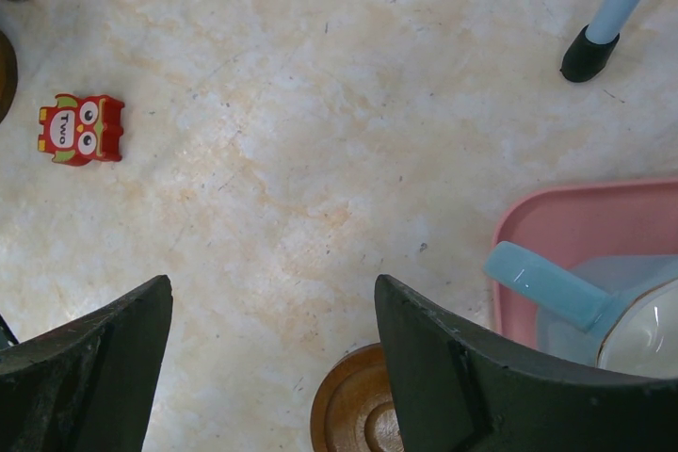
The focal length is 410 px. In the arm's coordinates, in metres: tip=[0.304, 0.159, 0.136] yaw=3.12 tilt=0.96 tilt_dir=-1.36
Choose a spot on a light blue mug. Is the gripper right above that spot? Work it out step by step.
Light blue mug: at (608, 319)
Spot straight below the gripper: (332, 271)
Error right in the image ≈ 0.108 m
Error up in the image ≈ -0.009 m
Image right, in the arm's axes = (cos(yaw), sin(yaw)) = (cos(3.12), sin(3.12)) = (-1.000, 0.022)
Image up, in the arm's axes = (-sin(yaw), cos(yaw)) = (-0.022, -1.000)
Move = error right × image right + error up × image up = 0.108 × (-1.000, 0.022) + (-0.009) × (-0.022, -1.000) = (-0.108, 0.011) m
Target = tip + move = (0.304, 0.159) + (-0.108, 0.011) = (0.196, 0.170) m
Length of the move = √((-0.108)² + 0.011²) = 0.109 m
Lined up (within 0.02 m)? 0.109 ≥ 0.02, so no
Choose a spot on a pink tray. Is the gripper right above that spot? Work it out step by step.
Pink tray: at (578, 223)
Spot straight below the gripper: (332, 271)
Error right in the image ≈ 0.137 m
Error up in the image ≈ 0.029 m
Image right, in the arm's axes = (cos(yaw), sin(yaw)) = (cos(3.12), sin(3.12)) = (-1.000, 0.022)
Image up, in the arm's axes = (-sin(yaw), cos(yaw)) = (-0.022, -1.000)
Move = error right × image right + error up × image up = 0.137 × (-1.000, 0.022) + 0.029 × (-0.022, -1.000) = (-0.138, -0.026) m
Target = tip + move = (0.304, 0.159) + (-0.138, -0.026) = (0.166, 0.133) m
Length of the move = √((-0.138)² + (-0.026)²) = 0.140 m
Lined up (within 0.02 m)? 0.140 ≥ 0.02, so no
